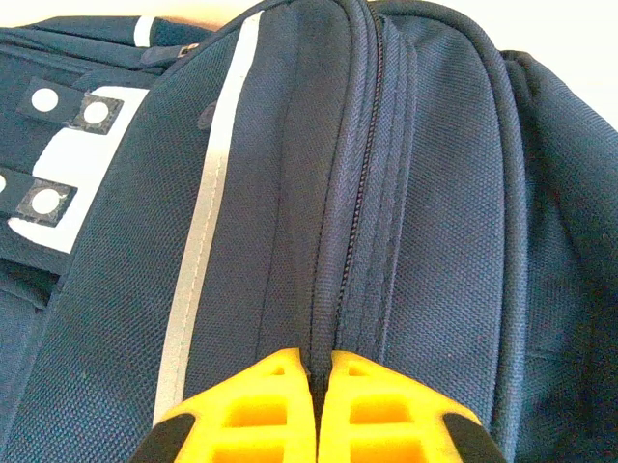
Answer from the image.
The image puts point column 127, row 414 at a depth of 110 mm.
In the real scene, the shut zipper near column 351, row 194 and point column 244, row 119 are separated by 53 mm, point to point.
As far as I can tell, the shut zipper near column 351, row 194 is 95 mm from the camera.
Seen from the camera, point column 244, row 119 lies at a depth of 126 mm.
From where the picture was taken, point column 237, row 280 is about 114 mm away.
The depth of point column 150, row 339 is 115 mm.
